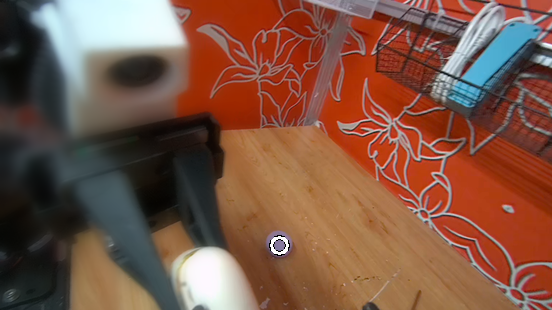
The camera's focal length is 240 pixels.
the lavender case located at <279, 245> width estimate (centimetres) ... 4.9
